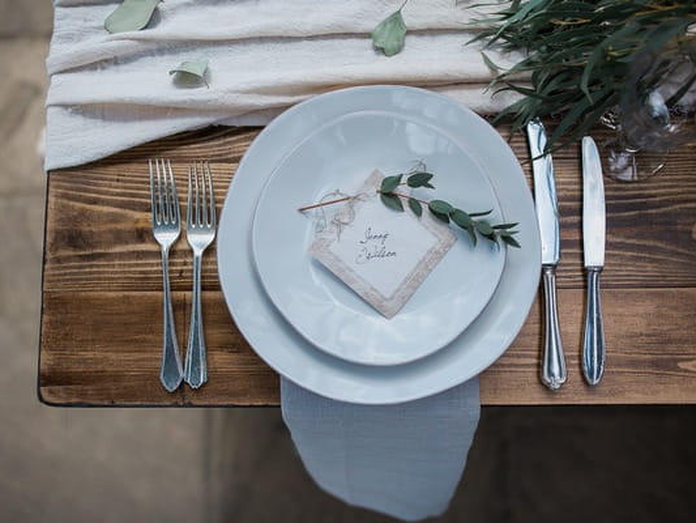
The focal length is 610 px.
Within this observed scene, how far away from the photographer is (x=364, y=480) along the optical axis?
69cm

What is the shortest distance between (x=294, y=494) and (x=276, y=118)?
839 mm

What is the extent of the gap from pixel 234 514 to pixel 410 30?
3.17 ft

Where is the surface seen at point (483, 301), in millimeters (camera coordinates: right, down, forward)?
(126, 37, 565)

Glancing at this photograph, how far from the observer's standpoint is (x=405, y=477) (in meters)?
0.68

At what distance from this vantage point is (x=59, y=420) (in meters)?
1.24

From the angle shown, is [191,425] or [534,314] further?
[191,425]

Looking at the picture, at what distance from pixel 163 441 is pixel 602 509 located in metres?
0.87

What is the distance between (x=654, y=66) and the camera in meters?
0.52

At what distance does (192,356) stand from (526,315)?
334 mm

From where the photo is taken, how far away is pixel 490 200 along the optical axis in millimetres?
576

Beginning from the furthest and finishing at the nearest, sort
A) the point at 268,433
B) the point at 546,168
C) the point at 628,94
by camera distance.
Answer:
the point at 268,433 → the point at 546,168 → the point at 628,94

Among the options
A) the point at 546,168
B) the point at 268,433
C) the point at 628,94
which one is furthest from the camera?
the point at 268,433

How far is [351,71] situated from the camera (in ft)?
2.11

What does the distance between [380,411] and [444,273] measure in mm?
161

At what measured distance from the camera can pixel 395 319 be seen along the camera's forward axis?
586mm

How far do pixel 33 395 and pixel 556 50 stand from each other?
1164 mm

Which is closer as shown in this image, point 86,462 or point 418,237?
point 418,237

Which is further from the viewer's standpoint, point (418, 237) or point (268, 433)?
point (268, 433)

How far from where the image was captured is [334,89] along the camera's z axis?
66cm

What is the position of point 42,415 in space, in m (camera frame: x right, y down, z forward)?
(-0.62, 0.31, 1.24)

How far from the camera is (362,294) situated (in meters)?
0.59

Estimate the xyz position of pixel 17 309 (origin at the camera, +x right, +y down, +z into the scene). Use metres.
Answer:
(-0.68, 0.10, 1.26)
